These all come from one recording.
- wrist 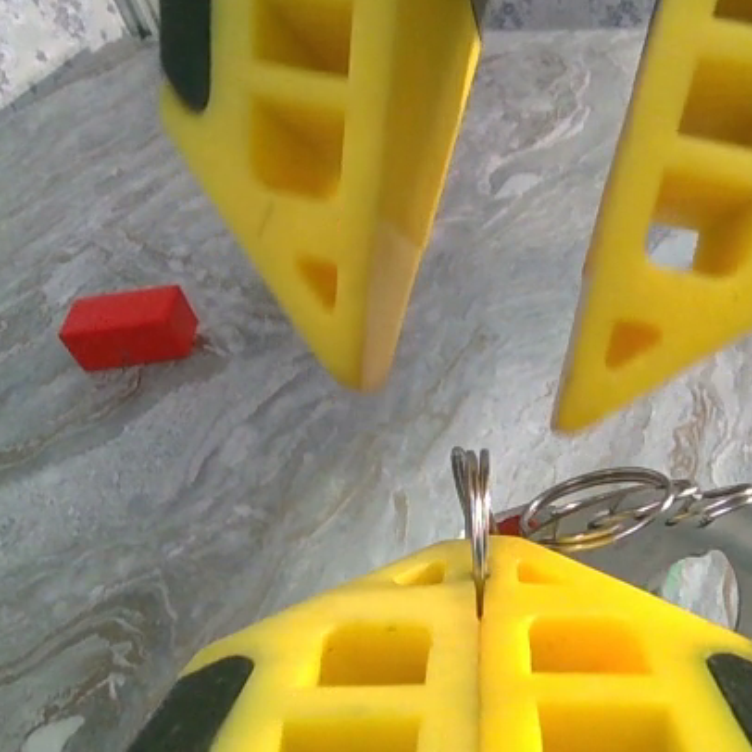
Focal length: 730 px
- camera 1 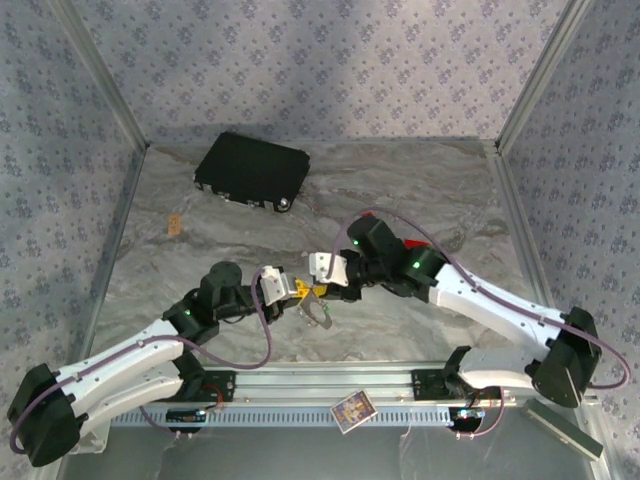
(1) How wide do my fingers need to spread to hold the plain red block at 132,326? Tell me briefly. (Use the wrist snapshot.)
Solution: Roughly 1.6 in.
